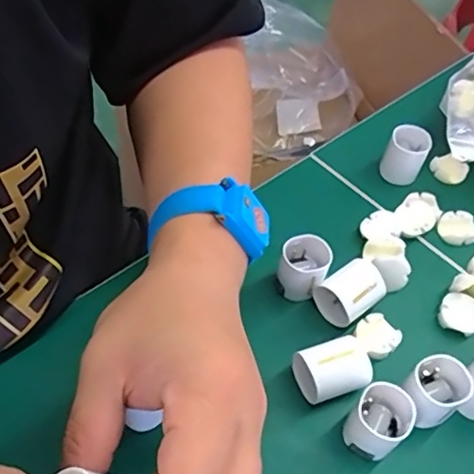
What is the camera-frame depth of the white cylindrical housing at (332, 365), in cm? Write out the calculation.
Edges: (296, 382), (368, 356)
Actual span across the view ≈ 4.5 cm
Span in pixels = √((368 - 296)² + (382 - 356)²) = 77 px
Focal length ≈ 560 px
Distance from the camera = focal length · actual span / span in pixels = 560 · 4.5 / 77 = 32.7 cm
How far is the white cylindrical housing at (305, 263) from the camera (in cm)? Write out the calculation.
Edges: (303, 234), (303, 301)
Actual span across the view ≈ 4.3 cm
Span in pixels = 301 - 234 = 67 px
Distance from the camera = focal length · actual span / span in pixels = 560 · 4.3 / 67 = 35.9 cm
